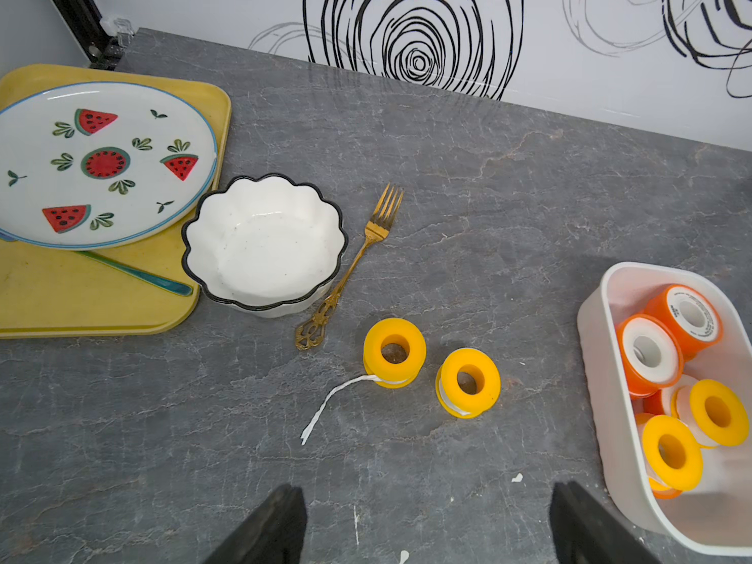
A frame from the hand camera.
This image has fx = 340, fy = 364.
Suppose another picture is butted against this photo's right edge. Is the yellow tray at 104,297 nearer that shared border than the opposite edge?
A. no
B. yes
A
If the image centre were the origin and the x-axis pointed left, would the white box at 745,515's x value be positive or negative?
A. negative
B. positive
A
